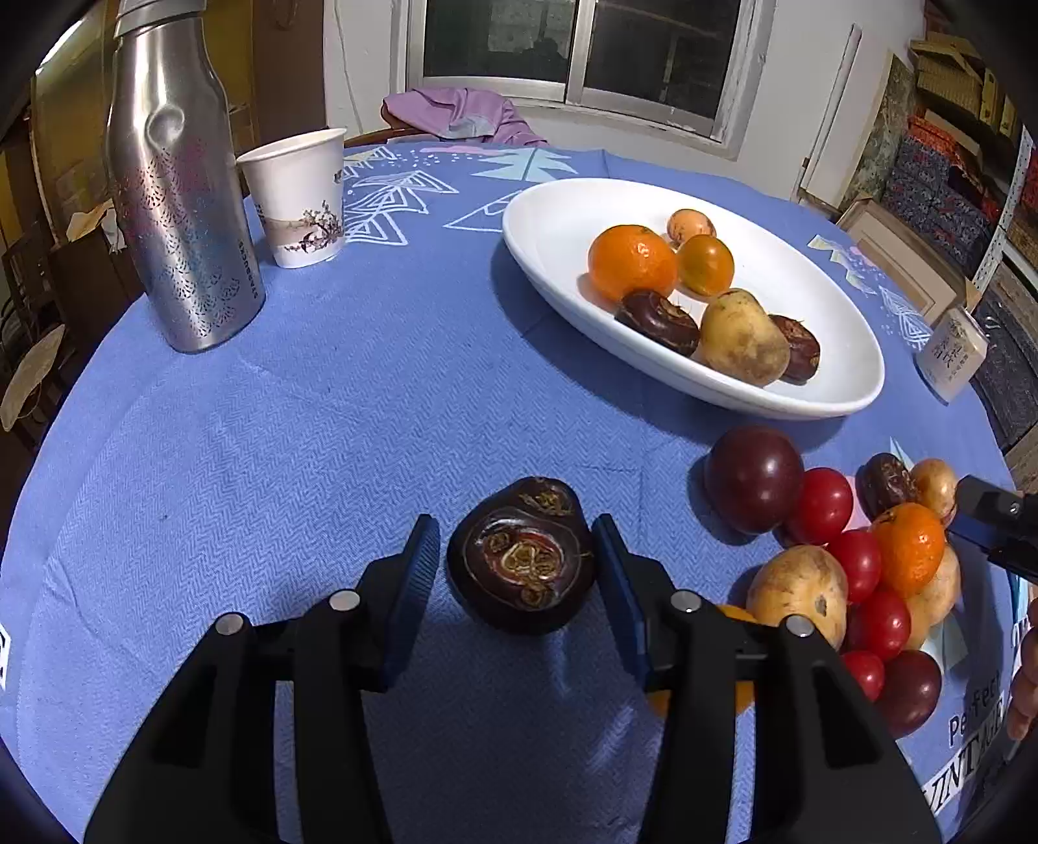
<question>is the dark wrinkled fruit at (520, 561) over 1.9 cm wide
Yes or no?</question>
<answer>Yes.</answer>
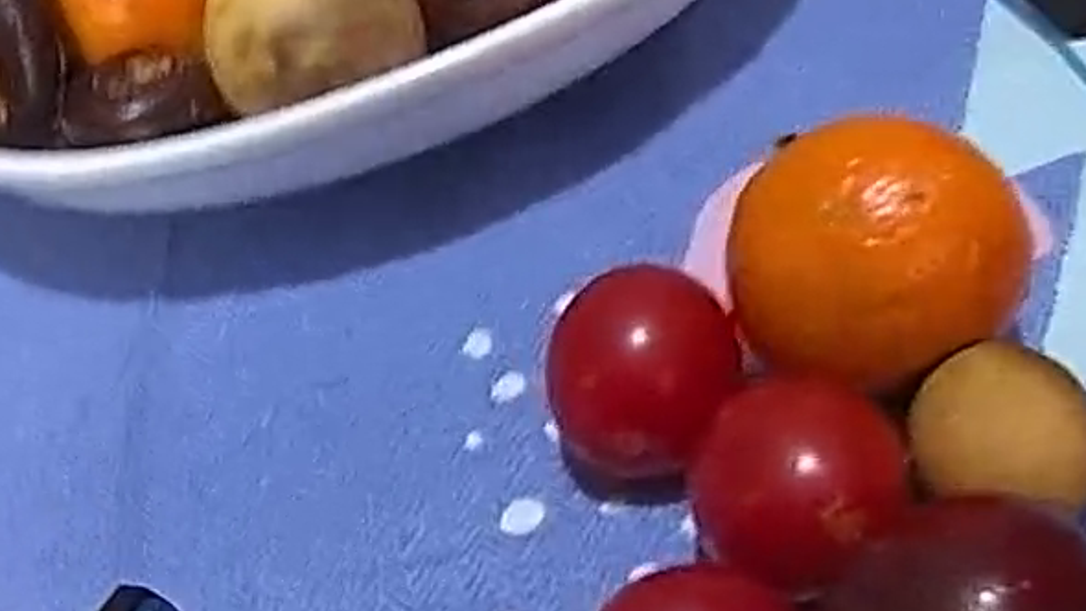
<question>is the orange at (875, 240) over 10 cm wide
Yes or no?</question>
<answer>No.</answer>
